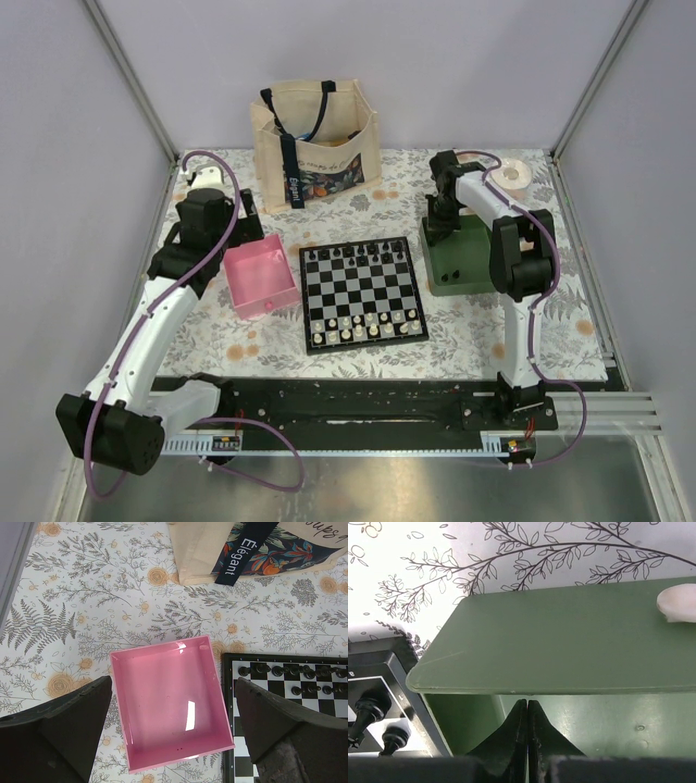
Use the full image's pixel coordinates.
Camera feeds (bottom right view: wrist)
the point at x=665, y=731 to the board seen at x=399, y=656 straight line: 16.3 cm
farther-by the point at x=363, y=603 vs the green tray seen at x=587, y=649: 5.9 cm
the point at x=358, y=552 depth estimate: 13.7 cm
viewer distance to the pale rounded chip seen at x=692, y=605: 8.9 cm
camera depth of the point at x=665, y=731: 17.9 cm
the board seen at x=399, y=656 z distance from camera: 15.4 cm
